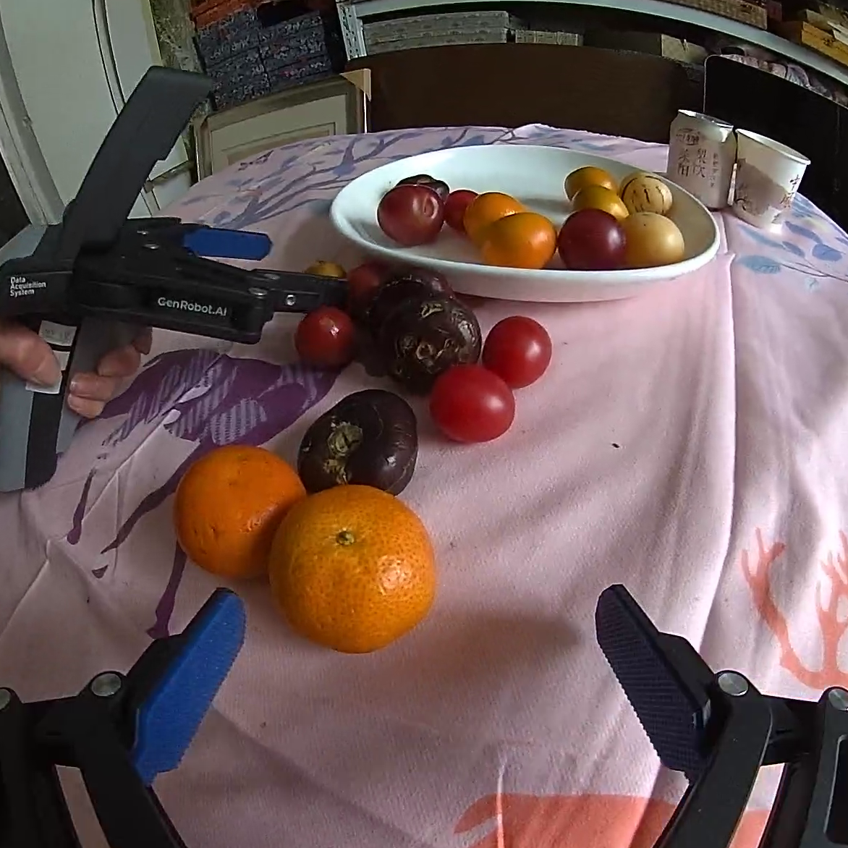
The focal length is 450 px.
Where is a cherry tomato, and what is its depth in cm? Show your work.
Position in the image: (473, 402)
Endpoints: (430, 403), (514, 403)
Apparent size = 514 - 430 = 84 px
Physical size ≈ 3.1 cm
Distance from the camera = focal length * physical size / apparent size = 450 * 3.1 / 84 = 16.6 cm
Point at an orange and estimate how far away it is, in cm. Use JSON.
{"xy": [352, 556], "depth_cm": 10.7}
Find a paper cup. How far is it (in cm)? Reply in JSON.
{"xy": [762, 206], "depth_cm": 25.5}
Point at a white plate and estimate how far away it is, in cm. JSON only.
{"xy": [533, 174], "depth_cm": 31.7}
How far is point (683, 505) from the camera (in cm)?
13.9
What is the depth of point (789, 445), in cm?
14.4
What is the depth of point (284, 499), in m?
0.132
